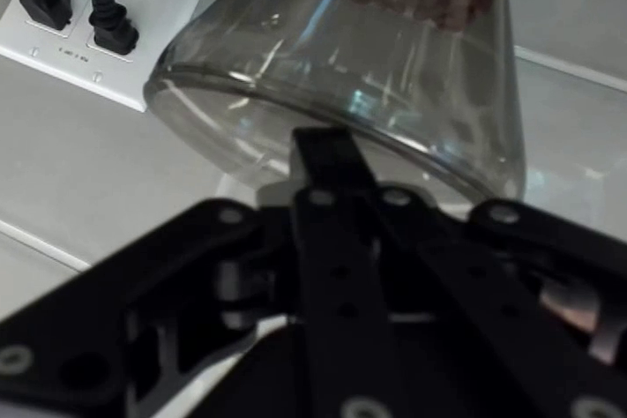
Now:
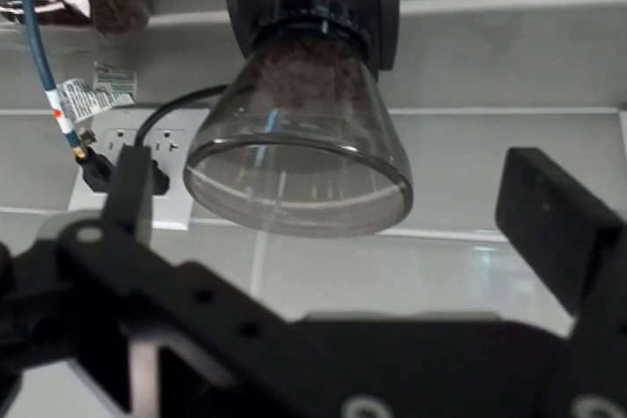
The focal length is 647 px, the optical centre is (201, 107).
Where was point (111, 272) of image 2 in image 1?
on the gripper
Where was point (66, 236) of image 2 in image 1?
on the gripper
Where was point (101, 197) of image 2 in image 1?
[41, 31]
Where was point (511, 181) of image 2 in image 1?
on the gripper
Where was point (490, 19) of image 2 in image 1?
out of view
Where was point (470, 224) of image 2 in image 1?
hidden
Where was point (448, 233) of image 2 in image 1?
hidden
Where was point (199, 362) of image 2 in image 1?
on the gripper
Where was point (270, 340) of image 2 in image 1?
on the gripper
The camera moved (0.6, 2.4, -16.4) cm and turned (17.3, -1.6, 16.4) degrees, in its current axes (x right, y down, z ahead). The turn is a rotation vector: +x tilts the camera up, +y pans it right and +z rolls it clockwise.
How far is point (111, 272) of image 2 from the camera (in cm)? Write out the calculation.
Same point in image 1: it moves with the camera, so can't triangulate
Depth ≈ 10.4 cm
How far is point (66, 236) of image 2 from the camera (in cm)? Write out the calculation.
Same point in image 1: it moves with the camera, so can't triangulate
Depth ≈ 11.5 cm
